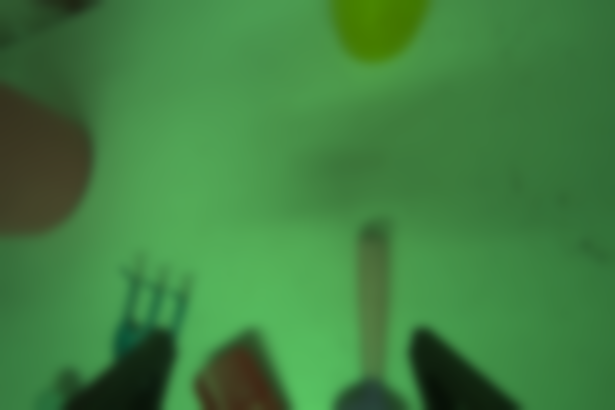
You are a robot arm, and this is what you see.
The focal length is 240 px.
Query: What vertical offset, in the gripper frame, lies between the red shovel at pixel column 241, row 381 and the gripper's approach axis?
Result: 14.3cm down in the tool frame.
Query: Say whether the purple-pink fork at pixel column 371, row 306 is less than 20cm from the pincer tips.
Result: yes
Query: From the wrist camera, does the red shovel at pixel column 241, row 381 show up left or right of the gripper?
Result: Left!
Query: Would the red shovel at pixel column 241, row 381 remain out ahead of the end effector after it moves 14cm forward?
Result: no
